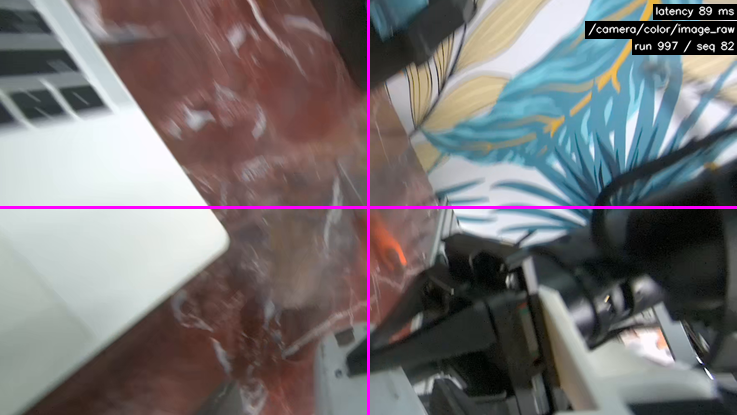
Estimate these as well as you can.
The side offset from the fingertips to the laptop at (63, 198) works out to 12.6 cm left.
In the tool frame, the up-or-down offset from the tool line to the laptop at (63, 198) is 4.1 cm up.
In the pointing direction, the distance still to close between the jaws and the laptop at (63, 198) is 6.1 cm.
